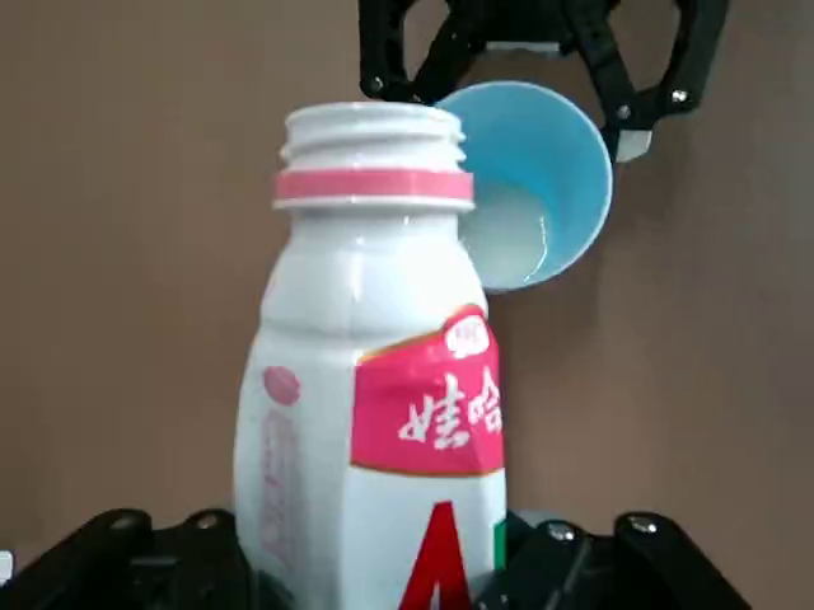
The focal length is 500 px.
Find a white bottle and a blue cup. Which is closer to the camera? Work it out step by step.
White bottle: at (372, 483), depth ≈ 8.3 cm
Blue cup: at (538, 159), depth ≈ 21.0 cm
Comparison: 8.3 < 21.0
Closer to the camera: white bottle
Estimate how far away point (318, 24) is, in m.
0.286
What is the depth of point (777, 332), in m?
0.237
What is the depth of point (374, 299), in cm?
8.4
